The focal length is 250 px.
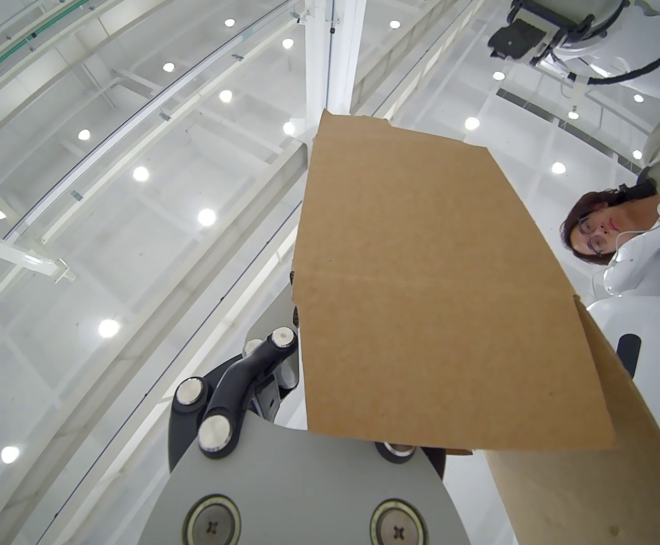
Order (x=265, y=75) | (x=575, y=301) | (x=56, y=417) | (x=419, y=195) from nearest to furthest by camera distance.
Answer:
(x=575, y=301)
(x=419, y=195)
(x=56, y=417)
(x=265, y=75)

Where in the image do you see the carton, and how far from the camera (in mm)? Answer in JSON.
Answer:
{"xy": [429, 309], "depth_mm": 61}

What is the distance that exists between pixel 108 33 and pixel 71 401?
5.22m

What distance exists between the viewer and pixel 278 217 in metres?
3.98

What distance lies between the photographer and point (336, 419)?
0.167 ft

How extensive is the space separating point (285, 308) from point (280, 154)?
420.1 cm

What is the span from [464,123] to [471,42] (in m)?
2.07

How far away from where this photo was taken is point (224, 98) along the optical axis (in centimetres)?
395.3

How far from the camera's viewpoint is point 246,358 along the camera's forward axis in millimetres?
82

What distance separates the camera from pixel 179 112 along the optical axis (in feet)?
10.65

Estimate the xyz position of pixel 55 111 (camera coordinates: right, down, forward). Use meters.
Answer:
(-3.832, -2.202, 3.248)

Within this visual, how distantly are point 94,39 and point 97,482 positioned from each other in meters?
6.20

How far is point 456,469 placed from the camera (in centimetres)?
275.9

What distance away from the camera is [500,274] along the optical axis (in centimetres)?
6.7

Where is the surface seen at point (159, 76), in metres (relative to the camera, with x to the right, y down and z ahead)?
(-2.494, -2.919, 3.683)

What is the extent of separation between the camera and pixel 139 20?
349.0cm

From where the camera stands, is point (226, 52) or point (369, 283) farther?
point (226, 52)
